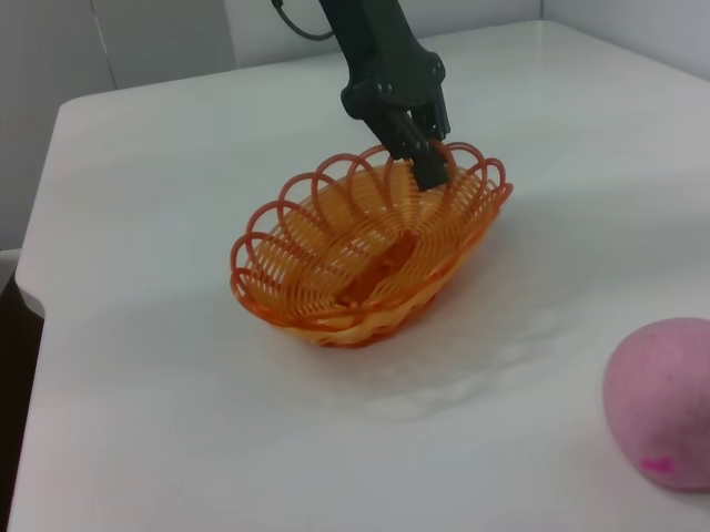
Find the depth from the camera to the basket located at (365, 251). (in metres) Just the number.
0.388
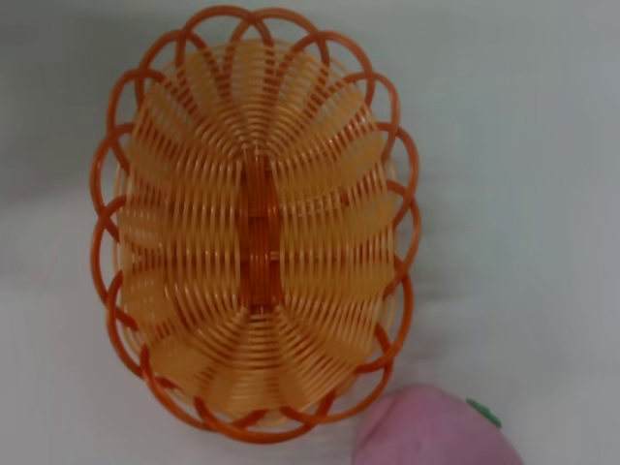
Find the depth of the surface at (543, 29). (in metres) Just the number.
0.333
